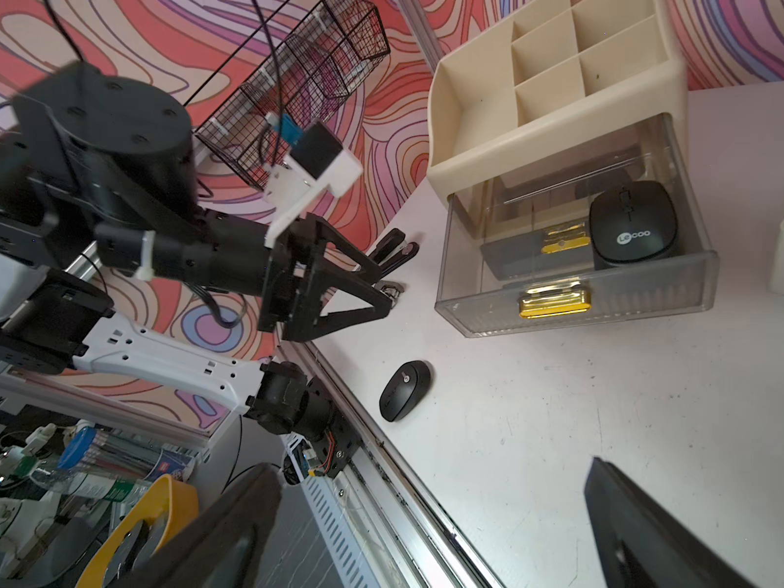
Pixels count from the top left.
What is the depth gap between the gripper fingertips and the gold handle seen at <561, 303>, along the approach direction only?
6.1 inches

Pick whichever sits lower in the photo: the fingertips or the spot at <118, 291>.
the fingertips

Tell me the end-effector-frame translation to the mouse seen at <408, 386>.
left: 1.8 inches, down: 9.8 inches and forward: 12.6 inches

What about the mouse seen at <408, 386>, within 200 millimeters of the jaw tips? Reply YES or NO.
NO

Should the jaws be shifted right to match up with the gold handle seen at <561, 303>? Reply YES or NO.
YES

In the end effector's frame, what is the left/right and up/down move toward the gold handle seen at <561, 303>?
right: 3.6 inches and down: 1.1 inches

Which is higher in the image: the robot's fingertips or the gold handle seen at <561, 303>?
the gold handle seen at <561, 303>

